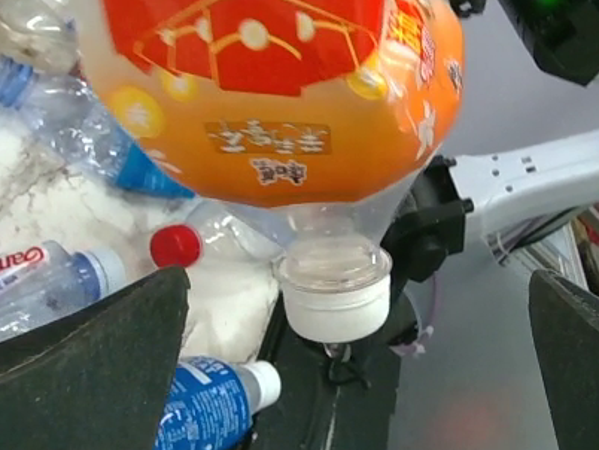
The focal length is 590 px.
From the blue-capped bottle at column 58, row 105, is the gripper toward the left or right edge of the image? Right
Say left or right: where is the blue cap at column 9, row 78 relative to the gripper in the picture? Left
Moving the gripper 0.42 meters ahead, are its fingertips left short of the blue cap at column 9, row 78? No
